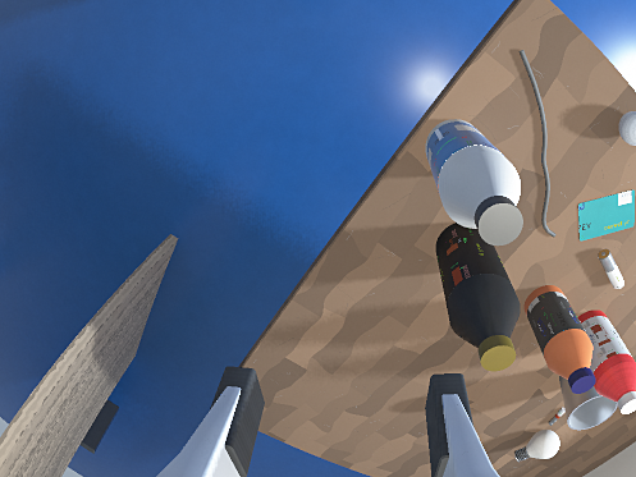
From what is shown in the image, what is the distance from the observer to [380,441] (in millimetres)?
655

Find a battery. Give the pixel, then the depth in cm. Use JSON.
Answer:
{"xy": [611, 269], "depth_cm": 40.5}

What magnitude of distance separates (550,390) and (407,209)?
420mm

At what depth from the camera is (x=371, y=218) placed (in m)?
0.450

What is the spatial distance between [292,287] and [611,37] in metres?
1.389

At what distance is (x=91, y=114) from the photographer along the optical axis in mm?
1246

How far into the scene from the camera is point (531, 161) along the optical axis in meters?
0.385

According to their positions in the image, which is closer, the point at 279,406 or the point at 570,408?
the point at 570,408

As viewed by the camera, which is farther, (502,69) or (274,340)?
(274,340)

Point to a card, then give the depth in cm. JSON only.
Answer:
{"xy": [605, 215], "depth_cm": 39.2}

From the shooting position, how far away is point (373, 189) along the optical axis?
435 mm

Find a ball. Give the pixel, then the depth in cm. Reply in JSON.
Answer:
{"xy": [635, 128], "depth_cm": 30.7}

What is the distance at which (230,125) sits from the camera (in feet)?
3.910

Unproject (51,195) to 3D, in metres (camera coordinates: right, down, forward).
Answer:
(-1.173, -0.187, 1.445)

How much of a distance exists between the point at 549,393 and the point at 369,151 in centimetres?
84.4

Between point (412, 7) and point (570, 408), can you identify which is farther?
point (412, 7)

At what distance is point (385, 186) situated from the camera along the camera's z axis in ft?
1.409

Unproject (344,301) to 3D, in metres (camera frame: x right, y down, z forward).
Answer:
(0.035, 0.083, 0.512)

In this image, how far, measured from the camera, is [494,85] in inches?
14.01

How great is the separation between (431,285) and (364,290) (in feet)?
0.287

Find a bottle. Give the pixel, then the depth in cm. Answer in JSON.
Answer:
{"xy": [475, 182], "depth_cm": 25.0}
